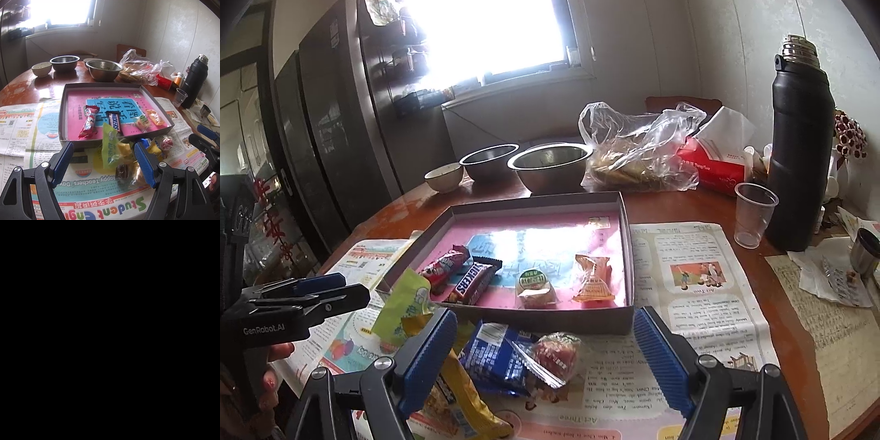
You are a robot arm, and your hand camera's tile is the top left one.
Seen from the camera, the tray @ (129, 103) lies at a depth of 35.1 centimetres.
Measured from the camera, the closer of the point at (124, 32) and the point at (19, 141) is the point at (19, 141).
Of the two, the point at (149, 56) and the point at (182, 172), the farther is the point at (149, 56).
Measured from the camera, the point at (167, 120) is 28.8 centimetres away.
Depth comparison of the point at (91, 33) and the point at (103, 132): the farther is the point at (91, 33).
